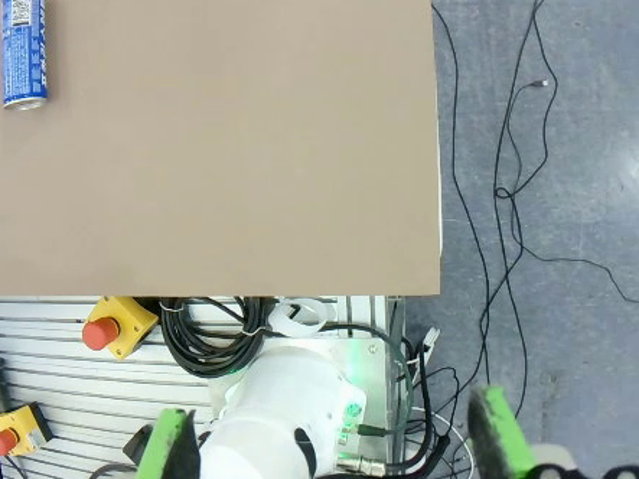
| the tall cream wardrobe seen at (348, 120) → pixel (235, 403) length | Not in this picture |
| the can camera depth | 47 cm |
